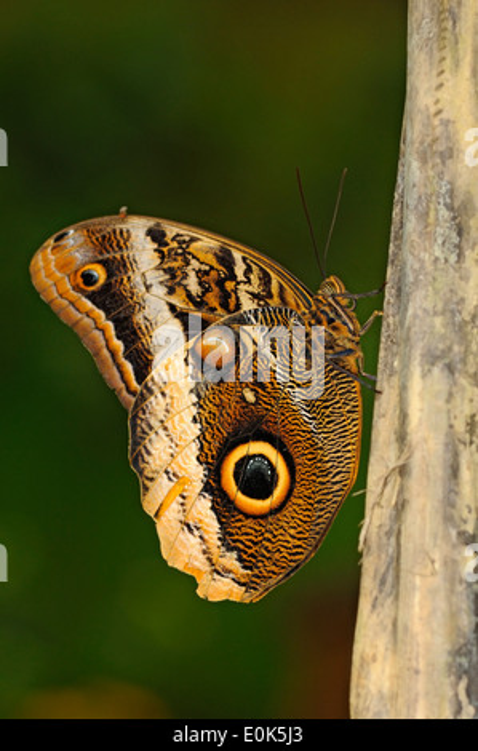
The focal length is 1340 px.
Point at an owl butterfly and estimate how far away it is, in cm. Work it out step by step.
Position in the image: (229, 425)
Opposite edges: (120, 214), (302, 563)
Size in pixels = sqrt((302 - 120)**2 + (563 - 214)**2) = 394 px
True size ~ 9.4 cm
Distance = focal length * true size / size in pixels = 1340 * 9.4 / 394 = 32.0 cm
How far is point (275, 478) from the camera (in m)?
0.32
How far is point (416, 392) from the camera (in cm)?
26.2
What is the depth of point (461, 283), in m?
0.27
